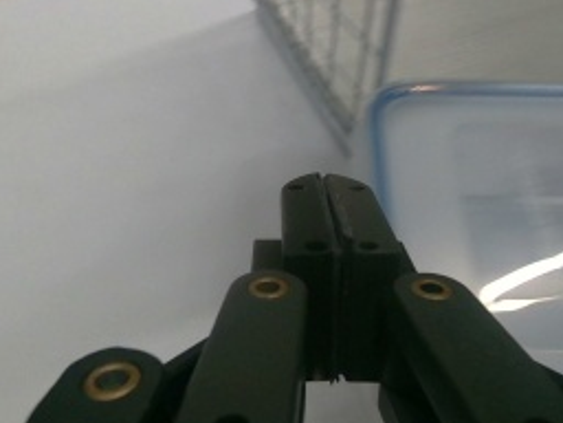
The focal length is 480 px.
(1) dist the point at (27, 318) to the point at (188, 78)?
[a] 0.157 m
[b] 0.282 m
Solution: [a] 0.157 m
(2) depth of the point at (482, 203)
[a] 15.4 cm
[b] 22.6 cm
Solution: [b] 22.6 cm
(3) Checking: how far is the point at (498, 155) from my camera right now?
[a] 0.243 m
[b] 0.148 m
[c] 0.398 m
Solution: [a] 0.243 m
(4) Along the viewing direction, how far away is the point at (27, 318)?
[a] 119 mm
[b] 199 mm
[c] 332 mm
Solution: [b] 199 mm
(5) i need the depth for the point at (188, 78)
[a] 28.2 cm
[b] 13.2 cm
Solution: [a] 28.2 cm
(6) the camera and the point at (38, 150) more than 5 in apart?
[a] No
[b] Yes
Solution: [b] Yes
